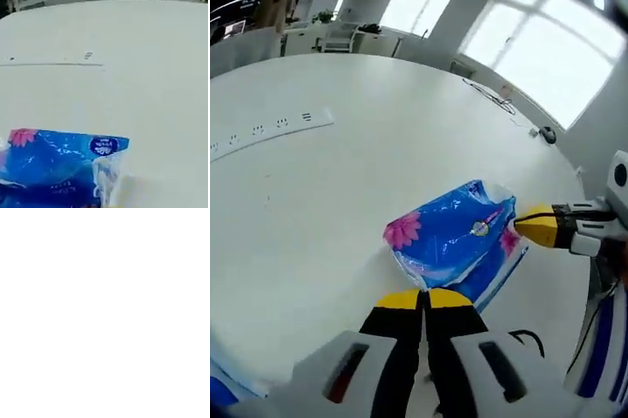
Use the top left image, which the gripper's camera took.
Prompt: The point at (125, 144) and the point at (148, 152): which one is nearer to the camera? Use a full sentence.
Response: When the point at (125, 144) and the point at (148, 152) are compared by distance to the camera, the closer is the point at (125, 144).

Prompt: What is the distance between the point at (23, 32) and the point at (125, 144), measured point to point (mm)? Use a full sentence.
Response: The distance separating the point at (23, 32) and the point at (125, 144) is roughly 616 mm.

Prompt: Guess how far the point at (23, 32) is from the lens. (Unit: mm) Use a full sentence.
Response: The point at (23, 32) appears at a camera distance of 624 mm.

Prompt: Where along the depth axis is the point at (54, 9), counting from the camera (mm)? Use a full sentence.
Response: From the lens, the point at (54, 9) is about 848 mm away.

